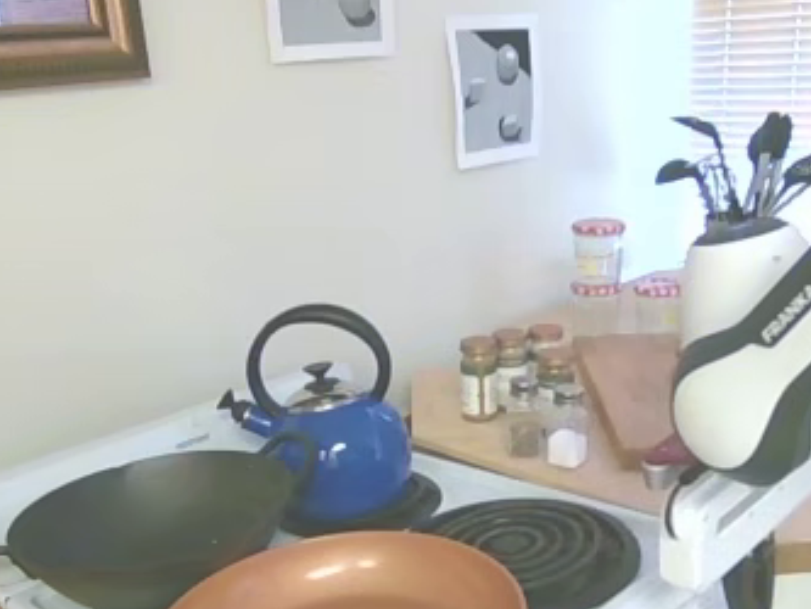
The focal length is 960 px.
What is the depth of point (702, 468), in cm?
70.1
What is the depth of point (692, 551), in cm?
69.6
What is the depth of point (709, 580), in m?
0.71
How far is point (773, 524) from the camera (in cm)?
76.2
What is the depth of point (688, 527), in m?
0.69
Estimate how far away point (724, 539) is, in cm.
71.5
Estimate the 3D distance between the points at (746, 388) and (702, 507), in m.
0.16
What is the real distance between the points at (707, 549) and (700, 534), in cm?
1.7
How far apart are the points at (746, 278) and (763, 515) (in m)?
0.20
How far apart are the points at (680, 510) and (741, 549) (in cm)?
8.1
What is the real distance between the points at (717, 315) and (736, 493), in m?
0.14
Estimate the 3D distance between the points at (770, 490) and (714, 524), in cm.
8.1
